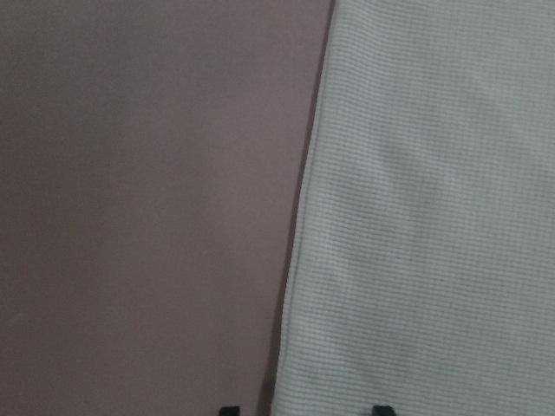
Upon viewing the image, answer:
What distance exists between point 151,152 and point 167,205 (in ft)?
0.077

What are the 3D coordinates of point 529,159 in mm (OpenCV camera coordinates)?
(99, -20, 158)

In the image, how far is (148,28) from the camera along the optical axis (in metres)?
0.172

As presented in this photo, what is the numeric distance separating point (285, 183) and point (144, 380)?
0.316 ft

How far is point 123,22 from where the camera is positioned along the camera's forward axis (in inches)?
6.79

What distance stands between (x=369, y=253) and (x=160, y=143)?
96 millimetres

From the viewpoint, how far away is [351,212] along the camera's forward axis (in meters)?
0.160

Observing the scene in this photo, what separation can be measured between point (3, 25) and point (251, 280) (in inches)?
6.12

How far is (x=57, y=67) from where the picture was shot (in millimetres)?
172

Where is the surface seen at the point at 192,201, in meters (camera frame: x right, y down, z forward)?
(-0.035, -0.004, 0.164)

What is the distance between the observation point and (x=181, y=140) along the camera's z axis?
167 mm

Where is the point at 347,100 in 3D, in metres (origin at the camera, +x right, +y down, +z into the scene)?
(0.028, -0.044, 0.163)

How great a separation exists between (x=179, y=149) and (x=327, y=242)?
7.1cm

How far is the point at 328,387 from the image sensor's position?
0.505 feet

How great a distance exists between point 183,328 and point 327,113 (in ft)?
0.340

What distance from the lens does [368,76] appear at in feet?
0.537

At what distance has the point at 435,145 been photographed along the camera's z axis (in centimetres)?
16.0

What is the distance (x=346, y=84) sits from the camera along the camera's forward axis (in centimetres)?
16.3
